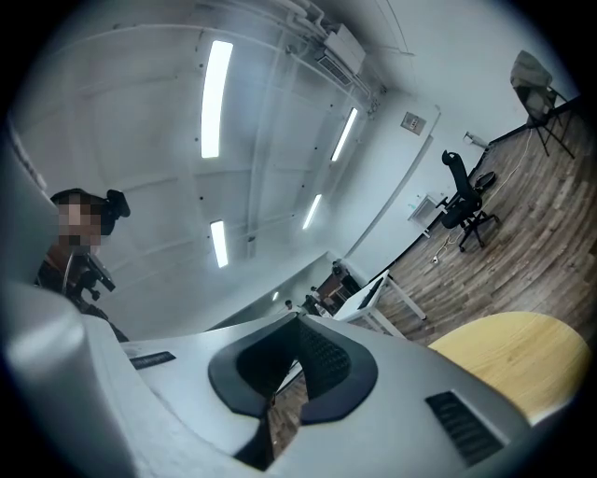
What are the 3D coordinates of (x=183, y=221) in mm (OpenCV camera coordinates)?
(-2385, -349, 2487)

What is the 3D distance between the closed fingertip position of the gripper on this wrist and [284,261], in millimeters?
5110

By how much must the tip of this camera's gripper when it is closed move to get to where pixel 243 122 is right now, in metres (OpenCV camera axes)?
(-0.939, -2.099, 1.904)

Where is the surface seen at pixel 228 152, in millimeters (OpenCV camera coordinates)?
(-1295, -1602, 2258)

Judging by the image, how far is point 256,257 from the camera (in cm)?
478.9

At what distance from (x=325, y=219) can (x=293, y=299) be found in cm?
347.7

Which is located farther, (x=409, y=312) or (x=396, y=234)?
(x=396, y=234)

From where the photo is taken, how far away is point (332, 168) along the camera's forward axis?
164.17 inches

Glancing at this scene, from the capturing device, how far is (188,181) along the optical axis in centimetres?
212.7

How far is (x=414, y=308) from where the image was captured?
140.0 cm

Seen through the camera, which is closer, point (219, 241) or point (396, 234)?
point (219, 241)

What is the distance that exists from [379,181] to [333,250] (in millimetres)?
3317

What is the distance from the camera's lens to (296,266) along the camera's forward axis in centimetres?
519.5

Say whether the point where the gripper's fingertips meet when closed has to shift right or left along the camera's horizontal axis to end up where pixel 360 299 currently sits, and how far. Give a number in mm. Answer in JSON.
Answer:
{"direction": "right", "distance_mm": 751}

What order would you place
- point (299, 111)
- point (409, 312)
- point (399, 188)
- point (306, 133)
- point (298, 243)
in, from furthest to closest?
point (298, 243) → point (399, 188) → point (306, 133) → point (299, 111) → point (409, 312)

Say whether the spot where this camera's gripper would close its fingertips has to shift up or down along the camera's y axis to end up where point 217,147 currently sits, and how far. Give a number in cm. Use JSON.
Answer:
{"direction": "up", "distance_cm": 116.6}

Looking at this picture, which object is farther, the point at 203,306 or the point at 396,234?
the point at 396,234

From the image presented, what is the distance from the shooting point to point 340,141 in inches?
113.13

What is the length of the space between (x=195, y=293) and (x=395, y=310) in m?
4.75

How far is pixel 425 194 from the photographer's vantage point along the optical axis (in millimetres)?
3100

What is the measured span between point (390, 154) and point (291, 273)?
5.01 metres

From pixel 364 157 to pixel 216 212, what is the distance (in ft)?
15.07

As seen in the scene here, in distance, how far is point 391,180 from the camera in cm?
368.4

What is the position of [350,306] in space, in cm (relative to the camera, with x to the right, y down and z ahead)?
(67.1, 86.9, 164.2)

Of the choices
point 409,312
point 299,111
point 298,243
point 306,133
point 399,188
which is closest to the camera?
point 409,312

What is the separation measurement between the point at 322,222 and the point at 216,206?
4.18m

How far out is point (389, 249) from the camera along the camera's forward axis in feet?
14.54
